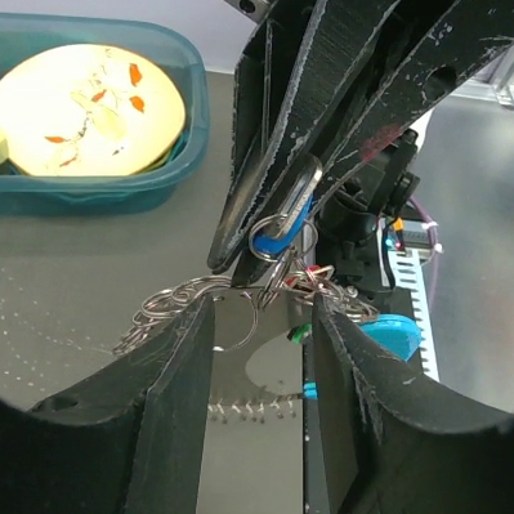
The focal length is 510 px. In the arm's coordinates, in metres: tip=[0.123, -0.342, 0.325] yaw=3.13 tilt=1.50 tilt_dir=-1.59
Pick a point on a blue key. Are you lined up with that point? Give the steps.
Blue key: pixel (275, 233)
Spot straight below the gripper: (223, 496)
Gap right in the picture ≈ 0.003 m
Gap up in the picture ≈ 0.013 m
Picture right, in the arm's axes = (cos(yaw), sin(yaw)) = (cos(3.13), sin(3.13)) = (-1.000, 0.012)
Picture up, in the arm's axes = (-sin(yaw), cos(yaw)) = (-0.012, -1.000)
Move = gap right × picture right + gap up × picture up = 0.003 × (-1.000, 0.012) + 0.013 × (-0.012, -1.000) = (-0.003, -0.013) m
Goal = tip + move = (0.123, -0.342) + (-0.003, -0.013) = (0.120, -0.355) m
Distance to move = √((-0.003)² + (-0.013)²) = 0.013 m
Lined up (within 0.02 m)? 0.013 < 0.02, so yes
